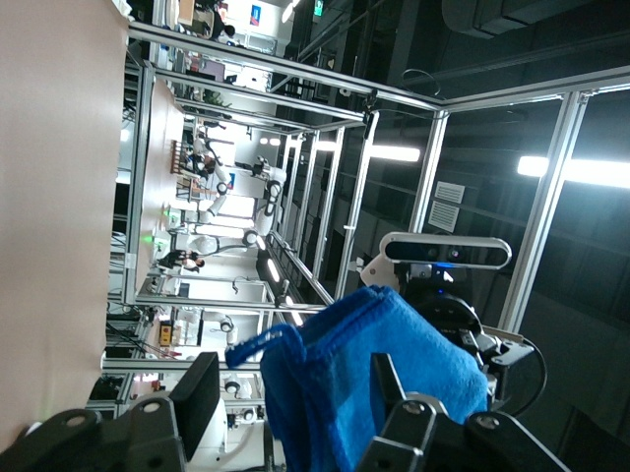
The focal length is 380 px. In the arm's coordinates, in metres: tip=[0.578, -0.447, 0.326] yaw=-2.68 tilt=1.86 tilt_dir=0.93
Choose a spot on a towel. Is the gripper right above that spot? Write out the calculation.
Towel: at (429, 370)
Going straight down, the gripper lands at: (294, 384)
Gap right in the picture ≈ -0.008 m (measured parallel to the ground, though from here the point appears right of the landing spot)
Gap up in the picture ≈ -0.006 m (measured parallel to the ground, though from here the point appears above the landing spot)
Picture right, in the arm's axes = (cos(yaw), sin(yaw)) = (cos(-2.68), sin(-2.68)) = (-0.895, -0.445)
Picture up, in the arm's axes = (-sin(yaw), cos(yaw)) = (0.445, -0.895)
Move = gap right × picture right + gap up × picture up = -0.008 × (-0.895, -0.445) + (-0.006) × (0.445, -0.895) = (0.004, 0.009) m
Goal = tip + move = (0.578, -0.447) + (0.004, 0.009) = (0.582, -0.438) m
Length of the move = √(0.004² + 0.009²) = 0.010 m
Lined up (within 0.02 m)? 0.010 < 0.02, so yes
